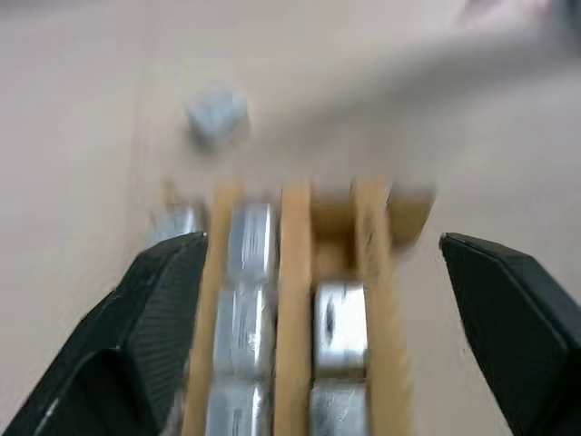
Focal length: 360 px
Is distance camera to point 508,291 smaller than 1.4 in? no
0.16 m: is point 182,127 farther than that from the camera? yes
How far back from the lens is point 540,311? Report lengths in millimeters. Somewhere near 62 mm.
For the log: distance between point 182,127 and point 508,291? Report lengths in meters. Close to 0.316 m.
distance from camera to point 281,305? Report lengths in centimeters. I'd say 18.9 cm.
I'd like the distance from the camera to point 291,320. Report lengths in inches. The camera is 7.3 in from point 291,320.
